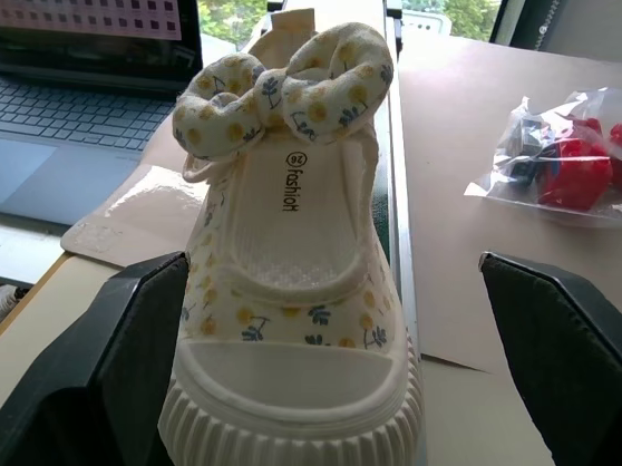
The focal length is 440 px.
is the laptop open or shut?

it's open

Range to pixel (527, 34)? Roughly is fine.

Approx. 0.74 m

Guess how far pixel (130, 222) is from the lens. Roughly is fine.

Approx. 0.28 m

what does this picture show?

a floral cream shoe with a bow between black gripper fingers, with a laptop and a clear plastic bag nearby.

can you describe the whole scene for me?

a cream child's shoe with a yellow and blue floral pattern and a big padded bow sits in the middle, between two black gripper fingers. there's a laptop on the left and a clear plastic bag with red and dark items on the right. some greenery shows through a window at the back.

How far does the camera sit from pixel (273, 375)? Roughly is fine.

Approx. 0.11 m

